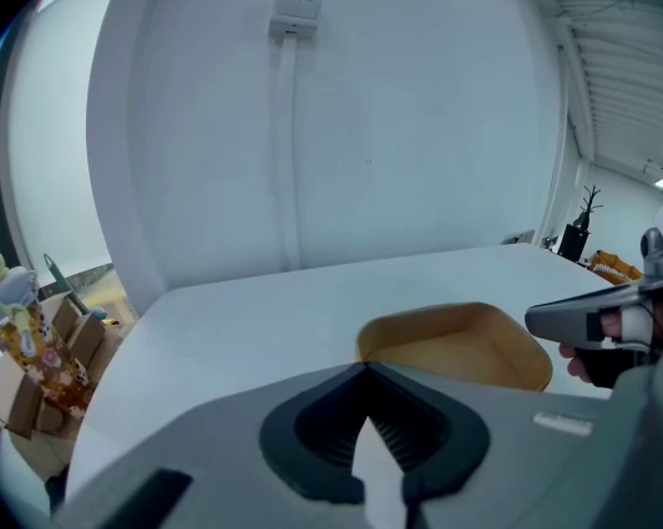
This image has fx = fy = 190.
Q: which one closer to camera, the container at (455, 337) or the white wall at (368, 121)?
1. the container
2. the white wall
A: 1. the container
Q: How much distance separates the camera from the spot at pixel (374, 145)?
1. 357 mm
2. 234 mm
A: 1. 357 mm
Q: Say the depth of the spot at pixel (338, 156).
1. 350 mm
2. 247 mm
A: 1. 350 mm
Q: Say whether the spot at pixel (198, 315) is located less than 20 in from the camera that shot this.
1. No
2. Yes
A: 2. Yes
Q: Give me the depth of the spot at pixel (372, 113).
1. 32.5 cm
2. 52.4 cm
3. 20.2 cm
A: 1. 32.5 cm
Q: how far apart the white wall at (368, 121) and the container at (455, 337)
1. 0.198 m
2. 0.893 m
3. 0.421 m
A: 3. 0.421 m
